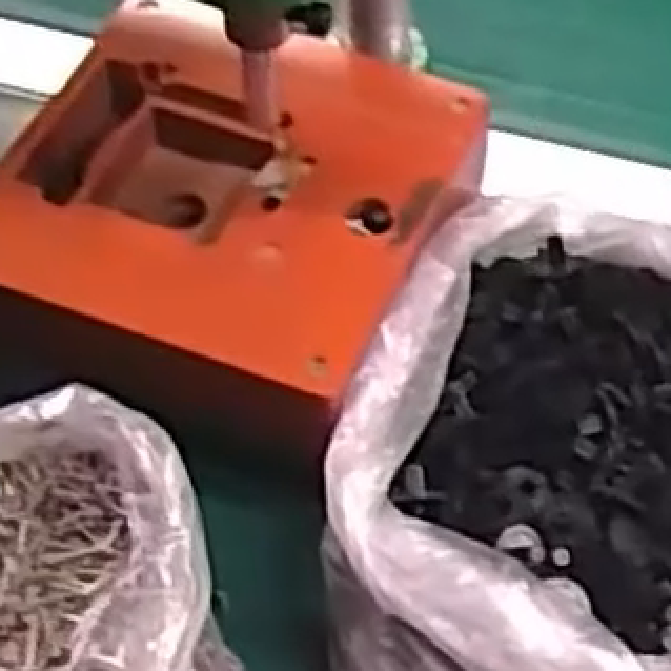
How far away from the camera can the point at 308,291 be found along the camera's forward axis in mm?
487

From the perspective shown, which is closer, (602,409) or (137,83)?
(602,409)

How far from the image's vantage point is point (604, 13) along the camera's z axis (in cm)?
114.9

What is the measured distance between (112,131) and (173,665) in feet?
0.719

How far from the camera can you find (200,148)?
55.5 centimetres

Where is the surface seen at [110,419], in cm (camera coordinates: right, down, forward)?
(-6.8, 2.6, 44.1)

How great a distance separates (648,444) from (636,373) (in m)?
0.027

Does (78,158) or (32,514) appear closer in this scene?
(32,514)

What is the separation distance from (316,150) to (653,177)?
0.553 ft

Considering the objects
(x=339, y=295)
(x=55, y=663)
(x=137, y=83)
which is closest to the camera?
(x=55, y=663)

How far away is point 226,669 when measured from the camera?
45.0 centimetres

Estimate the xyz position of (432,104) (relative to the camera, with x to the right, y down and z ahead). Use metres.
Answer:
(0.036, -0.085, 0.527)

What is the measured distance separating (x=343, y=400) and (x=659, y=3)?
76.0 cm

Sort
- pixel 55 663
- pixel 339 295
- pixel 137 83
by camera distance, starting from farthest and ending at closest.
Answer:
pixel 137 83, pixel 339 295, pixel 55 663

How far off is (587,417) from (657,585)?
0.220ft

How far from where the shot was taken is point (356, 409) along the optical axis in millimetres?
469

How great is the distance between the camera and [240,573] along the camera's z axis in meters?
0.500

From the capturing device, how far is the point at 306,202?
1.695 feet

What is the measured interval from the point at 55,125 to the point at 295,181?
0.096m

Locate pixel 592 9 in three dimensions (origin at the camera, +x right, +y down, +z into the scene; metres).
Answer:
(0.208, -0.263, 1.152)

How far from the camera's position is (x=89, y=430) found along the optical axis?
0.444 metres

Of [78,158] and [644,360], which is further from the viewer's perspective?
[78,158]

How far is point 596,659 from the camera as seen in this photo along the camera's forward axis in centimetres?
41.7
